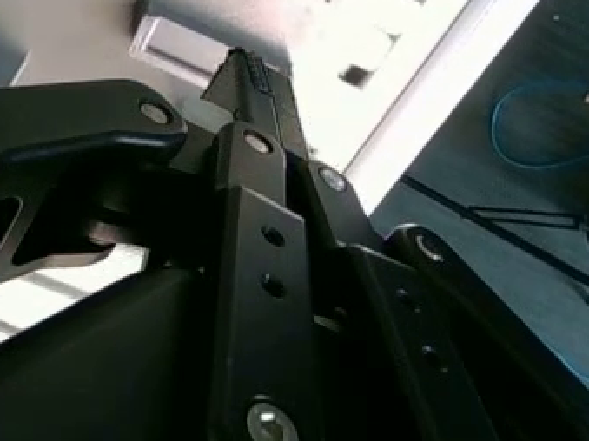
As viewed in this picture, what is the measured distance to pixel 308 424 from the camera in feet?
0.239

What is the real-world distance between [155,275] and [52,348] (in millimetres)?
21

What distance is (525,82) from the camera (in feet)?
3.995

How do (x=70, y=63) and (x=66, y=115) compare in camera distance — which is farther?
(x=70, y=63)

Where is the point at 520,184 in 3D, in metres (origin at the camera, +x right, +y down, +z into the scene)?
(0.419, -0.071, 1.360)

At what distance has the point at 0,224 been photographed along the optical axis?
3.77 inches

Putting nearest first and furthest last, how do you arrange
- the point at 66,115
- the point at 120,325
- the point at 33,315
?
1. the point at 120,325
2. the point at 66,115
3. the point at 33,315

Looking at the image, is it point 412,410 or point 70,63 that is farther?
point 70,63

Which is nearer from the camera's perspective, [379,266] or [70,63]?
[379,266]

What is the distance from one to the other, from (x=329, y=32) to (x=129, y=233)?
0.507ft

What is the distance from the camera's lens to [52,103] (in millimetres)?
102

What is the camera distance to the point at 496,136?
1283 mm

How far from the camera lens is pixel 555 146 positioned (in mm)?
1310

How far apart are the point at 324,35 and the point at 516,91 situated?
3.472 ft

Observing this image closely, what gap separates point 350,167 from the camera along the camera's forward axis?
0.293 m

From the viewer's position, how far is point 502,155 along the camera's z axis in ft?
4.300

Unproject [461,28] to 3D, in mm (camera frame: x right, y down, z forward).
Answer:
(61, -71, 256)

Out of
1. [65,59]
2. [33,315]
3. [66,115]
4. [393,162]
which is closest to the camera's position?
[66,115]

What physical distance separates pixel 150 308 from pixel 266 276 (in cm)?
1.6

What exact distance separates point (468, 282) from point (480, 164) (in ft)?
4.064

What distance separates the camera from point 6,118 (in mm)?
93

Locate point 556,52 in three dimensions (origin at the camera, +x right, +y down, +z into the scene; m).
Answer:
(0.434, -0.281, 1.187)
